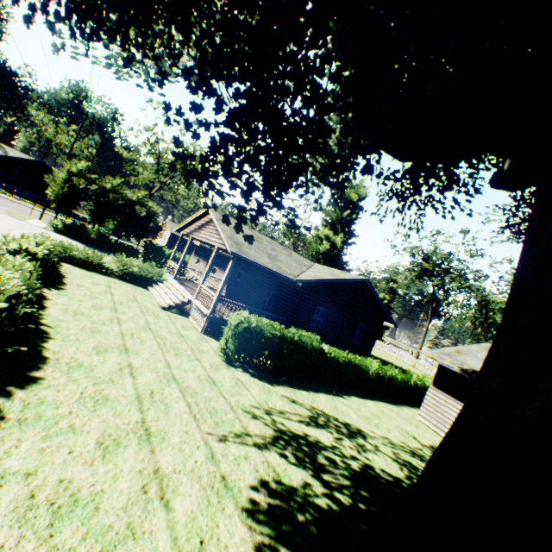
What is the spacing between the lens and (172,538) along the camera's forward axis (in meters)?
4.06

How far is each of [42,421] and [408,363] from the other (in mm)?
48582

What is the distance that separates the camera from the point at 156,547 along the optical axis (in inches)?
152

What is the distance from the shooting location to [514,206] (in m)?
12.2

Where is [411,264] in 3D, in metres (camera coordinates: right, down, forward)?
(23.50, -2.01, 47.75)

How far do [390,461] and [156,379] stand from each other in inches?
321

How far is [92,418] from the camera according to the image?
563 centimetres

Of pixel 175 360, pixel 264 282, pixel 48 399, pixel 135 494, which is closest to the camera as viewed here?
pixel 135 494

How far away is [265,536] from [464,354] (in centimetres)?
1597

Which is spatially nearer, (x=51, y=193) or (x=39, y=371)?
(x=39, y=371)

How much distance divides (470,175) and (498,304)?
7059 centimetres

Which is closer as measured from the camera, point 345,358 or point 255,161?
point 255,161

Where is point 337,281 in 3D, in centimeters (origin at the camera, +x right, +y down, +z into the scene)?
(406, 37, 1819)

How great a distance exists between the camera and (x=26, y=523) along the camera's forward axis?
349 cm

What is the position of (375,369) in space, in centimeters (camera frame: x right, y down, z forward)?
(605, 568, 1675)

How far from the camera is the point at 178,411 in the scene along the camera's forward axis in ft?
23.2

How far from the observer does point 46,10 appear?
12.0 ft

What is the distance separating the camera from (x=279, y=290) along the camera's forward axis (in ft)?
61.1

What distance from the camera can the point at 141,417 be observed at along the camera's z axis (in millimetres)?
6297

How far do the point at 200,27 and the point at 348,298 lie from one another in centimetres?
1675

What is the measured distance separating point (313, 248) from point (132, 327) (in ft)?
84.9

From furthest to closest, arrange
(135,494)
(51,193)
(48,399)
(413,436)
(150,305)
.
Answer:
(51,193), (150,305), (413,436), (48,399), (135,494)
